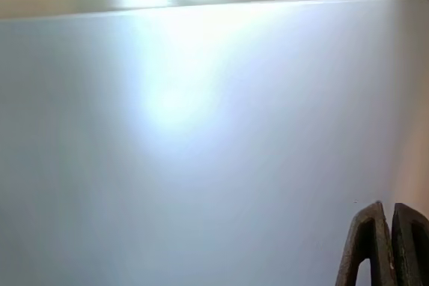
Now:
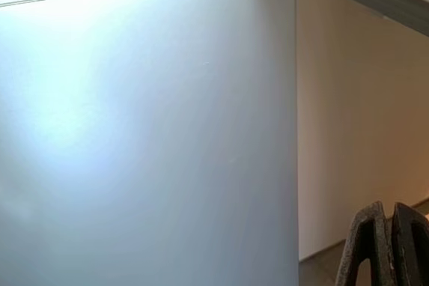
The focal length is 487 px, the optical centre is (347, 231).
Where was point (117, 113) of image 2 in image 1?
[232, 125]
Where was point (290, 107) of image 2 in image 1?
[404, 140]
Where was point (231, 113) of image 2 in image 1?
[343, 138]
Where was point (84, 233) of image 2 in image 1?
[176, 236]
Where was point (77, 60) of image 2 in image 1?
[205, 68]
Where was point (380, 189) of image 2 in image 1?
out of view
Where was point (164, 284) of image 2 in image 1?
out of view
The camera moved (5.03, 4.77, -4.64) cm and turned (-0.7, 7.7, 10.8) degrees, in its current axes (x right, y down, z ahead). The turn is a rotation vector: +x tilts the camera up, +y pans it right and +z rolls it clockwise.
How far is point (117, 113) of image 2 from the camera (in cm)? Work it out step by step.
In image 1: (232, 125)
Lens distortion: small
Without the rotation = (232, 125) rotated by (0.7, -7.7, -10.8) degrees = (141, 145)
Disparity in y = 145 - 113 = 32 px
Pixels from centre = 145 - 231 = -86 px
Depth = (focal length * move down - pixels from centre * move ahead) / disparity = (487 * 4.77 - (-86) * (-4.64)) / 32 = (2322.99 - 399.04) / 32 = 1923.95 / 32 = 60.1 cm
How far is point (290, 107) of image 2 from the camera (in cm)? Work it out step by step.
In image 1: (404, 140)
Lens distortion: small
Without the rotation = (404, 140) rotated by (0.7, -7.7, -10.8) degrees = (320, 131)
Disparity in x = 320 - 290 = 30 px
Pixels from centre = 320 - 347 = -27 px
Depth = (focal length * move right - pixels from centre * move ahead) / disparity = (487 * 5.03 - (-27) * (-4.64)) / 30 = (2449.61 - 125.28) / 30 = 2324.33 / 30 = 77.5 cm
